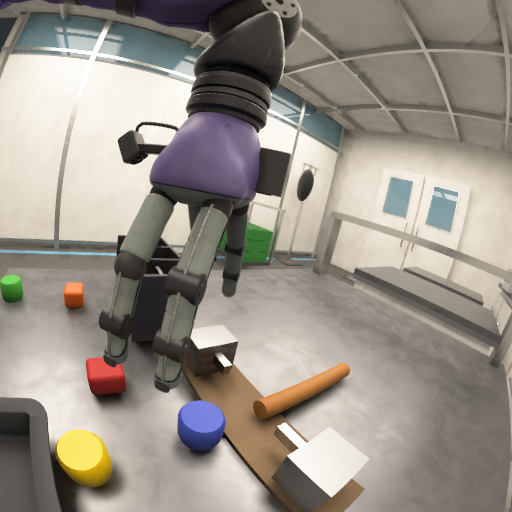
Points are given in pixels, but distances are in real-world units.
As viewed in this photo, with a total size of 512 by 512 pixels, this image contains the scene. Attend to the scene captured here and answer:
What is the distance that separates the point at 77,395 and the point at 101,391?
4.0cm

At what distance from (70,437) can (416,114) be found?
4.779 metres

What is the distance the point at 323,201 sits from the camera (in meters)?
5.241

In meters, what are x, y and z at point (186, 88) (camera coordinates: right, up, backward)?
(-0.981, 2.364, -2.773)

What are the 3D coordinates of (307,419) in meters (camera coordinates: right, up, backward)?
(0.078, -0.249, -0.307)

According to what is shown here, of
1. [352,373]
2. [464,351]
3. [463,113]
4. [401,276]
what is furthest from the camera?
[463,113]

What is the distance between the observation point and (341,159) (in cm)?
523.0

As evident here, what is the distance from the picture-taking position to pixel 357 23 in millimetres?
1524

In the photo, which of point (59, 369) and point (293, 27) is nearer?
point (293, 27)

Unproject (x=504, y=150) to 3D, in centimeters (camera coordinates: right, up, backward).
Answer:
(410.7, 174.4, -221.8)

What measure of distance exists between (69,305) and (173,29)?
3.678 m

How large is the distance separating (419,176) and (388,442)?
4.829m

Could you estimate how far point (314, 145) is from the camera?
453.2 cm

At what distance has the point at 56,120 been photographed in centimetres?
193.3

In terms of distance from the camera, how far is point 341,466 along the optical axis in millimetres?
169

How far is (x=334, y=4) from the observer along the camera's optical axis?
52.92 inches

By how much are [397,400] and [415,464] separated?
0.517 feet

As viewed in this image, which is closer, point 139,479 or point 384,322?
point 139,479

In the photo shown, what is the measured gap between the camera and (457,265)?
10.656 ft

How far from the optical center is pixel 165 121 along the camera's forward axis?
2.809 meters

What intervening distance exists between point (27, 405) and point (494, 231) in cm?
499.3

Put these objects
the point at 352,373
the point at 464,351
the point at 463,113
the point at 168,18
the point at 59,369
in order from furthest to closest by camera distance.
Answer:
the point at 463,113
the point at 464,351
the point at 352,373
the point at 59,369
the point at 168,18

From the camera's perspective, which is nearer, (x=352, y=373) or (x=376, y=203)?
(x=352, y=373)
